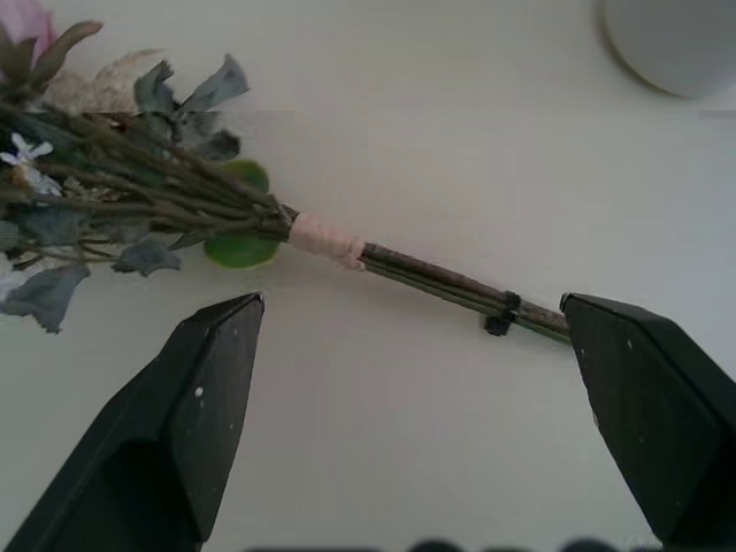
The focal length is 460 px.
Question: What is the distance between the camera and the point at (345, 298)? (in cm) Number only.
Answer: 18.2

Question: What's the camera depth reading for the point at (375, 327)? (in cm) Number only.
Answer: 18.1

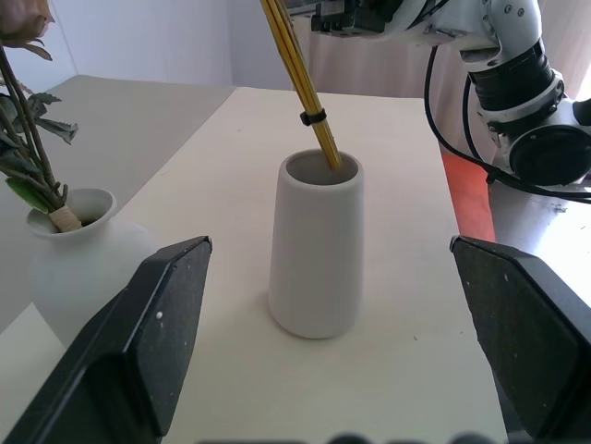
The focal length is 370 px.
Question: What is the distance between the camera and the point at (548, 279)? (in cm) Number only.
Answer: 7.0

Question: What's the camera depth reading for the point at (289, 186)? (in cm) Number only.
Answer: 22.5

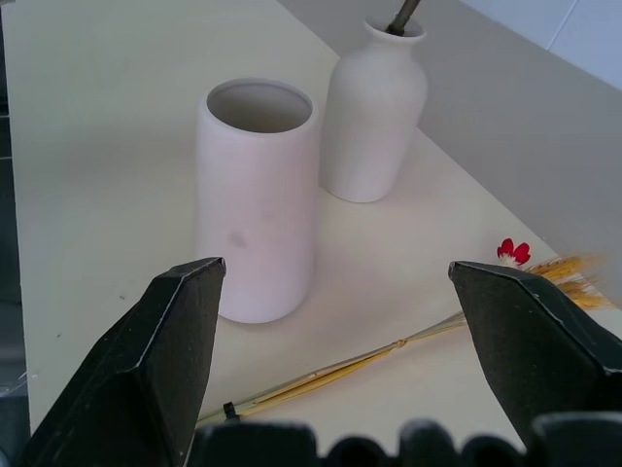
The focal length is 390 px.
Question: What is the distance between the camera and the point at (240, 409)? (in cm) Number only.
Answer: 22.1

Question: What's the camera depth reading for the point at (39, 391)? (in cm) Number only.
Answer: 21.8

